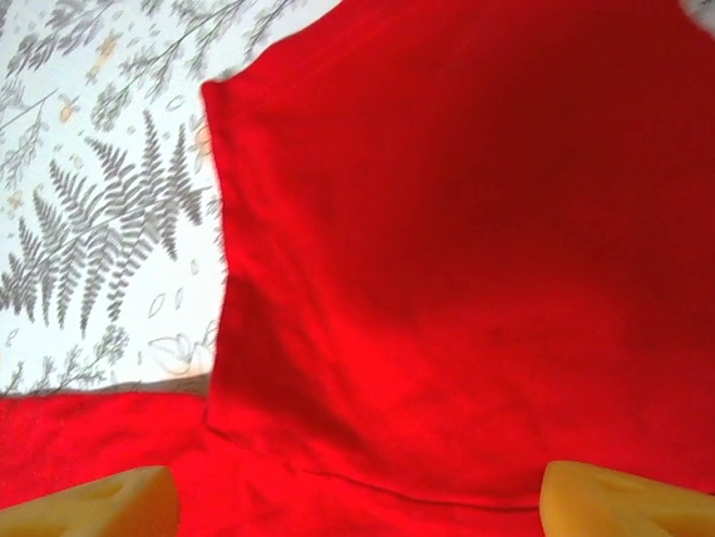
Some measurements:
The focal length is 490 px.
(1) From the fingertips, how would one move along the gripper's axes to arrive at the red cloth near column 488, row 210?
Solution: 0.040 meters to the right, 0.034 meters up and 0.077 meters forward from the fingertips.
